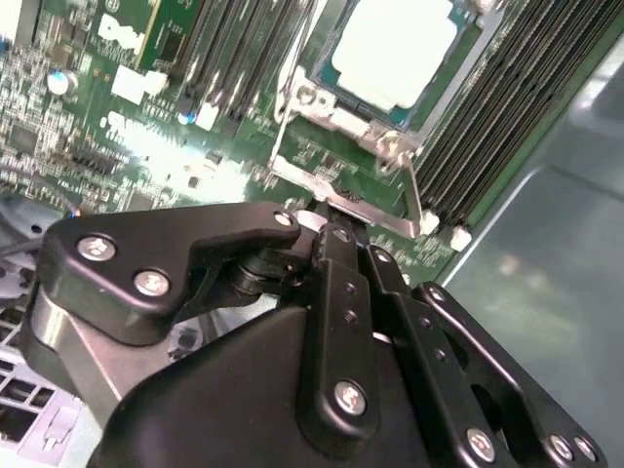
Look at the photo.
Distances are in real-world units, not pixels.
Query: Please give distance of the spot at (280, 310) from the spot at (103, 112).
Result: 5.7 inches
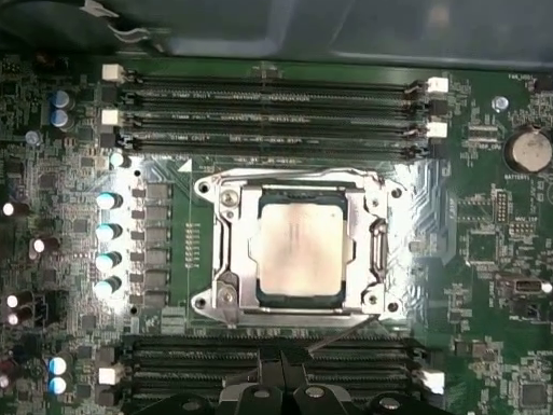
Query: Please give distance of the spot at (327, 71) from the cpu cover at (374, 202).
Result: 2.6 inches
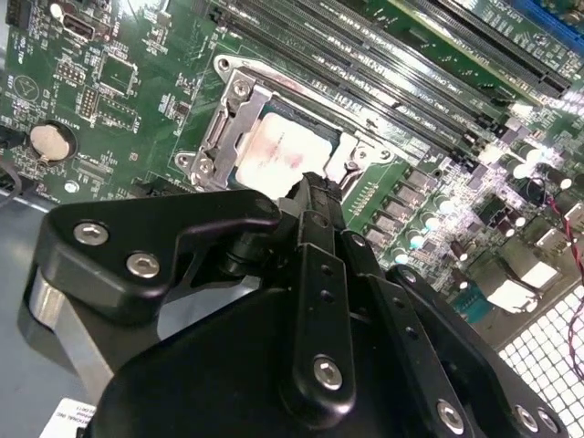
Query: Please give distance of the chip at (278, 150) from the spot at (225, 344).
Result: 5.2 inches
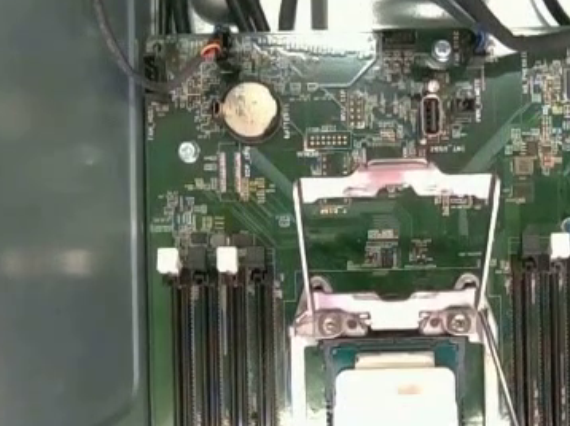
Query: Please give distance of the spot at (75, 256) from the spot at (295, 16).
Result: 5.0 inches
